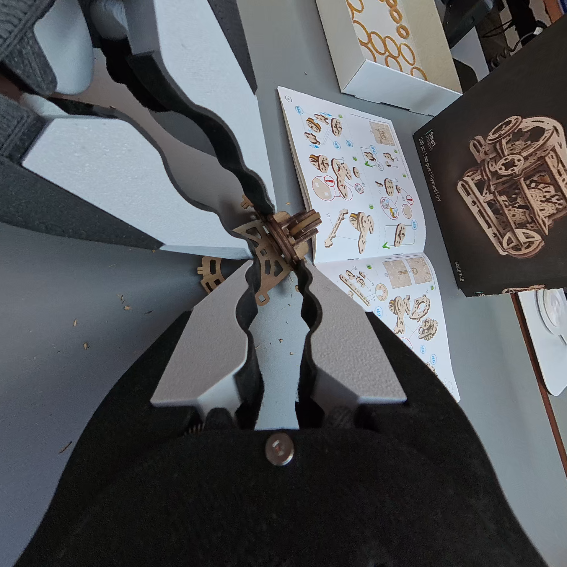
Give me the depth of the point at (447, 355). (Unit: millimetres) 239 millimetres
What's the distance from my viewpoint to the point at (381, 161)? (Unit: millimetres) 236 millimetres
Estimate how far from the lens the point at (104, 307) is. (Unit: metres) 0.122 metres
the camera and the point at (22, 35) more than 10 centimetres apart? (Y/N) N
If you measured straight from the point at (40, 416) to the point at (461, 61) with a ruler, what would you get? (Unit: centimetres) 63.5 centimetres
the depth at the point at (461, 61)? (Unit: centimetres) 38.2 centimetres
